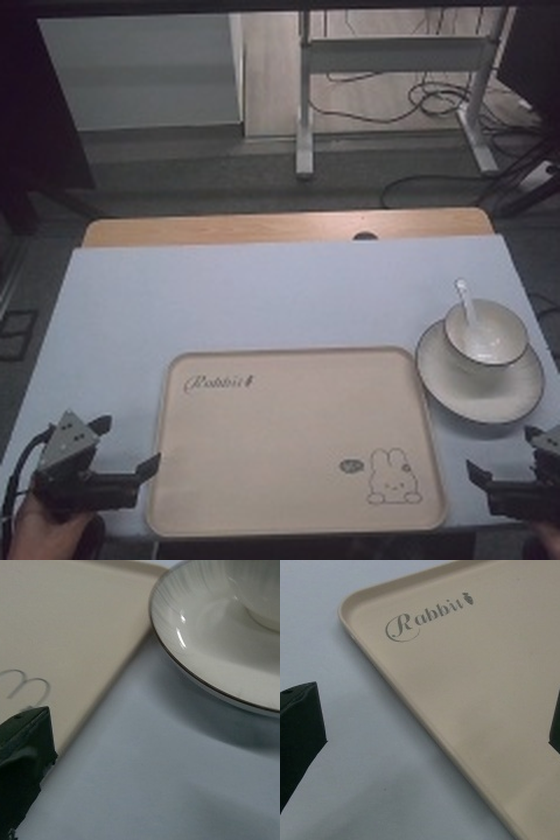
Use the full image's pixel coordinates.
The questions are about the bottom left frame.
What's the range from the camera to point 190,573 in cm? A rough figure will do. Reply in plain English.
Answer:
Around 22 cm.
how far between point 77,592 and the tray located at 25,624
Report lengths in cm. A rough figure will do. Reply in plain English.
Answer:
approx 6 cm
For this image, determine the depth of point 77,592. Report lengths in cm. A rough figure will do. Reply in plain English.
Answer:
It's 25 cm away.
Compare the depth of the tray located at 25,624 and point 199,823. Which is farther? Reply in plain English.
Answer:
the tray located at 25,624
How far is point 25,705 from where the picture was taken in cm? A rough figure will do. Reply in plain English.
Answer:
Point 25,705 sits about 18 cm away.
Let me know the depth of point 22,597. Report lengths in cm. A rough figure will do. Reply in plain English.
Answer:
Roughly 25 cm.
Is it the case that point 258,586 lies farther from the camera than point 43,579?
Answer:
no
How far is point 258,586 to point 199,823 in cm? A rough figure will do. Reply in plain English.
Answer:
The distance is about 14 cm.
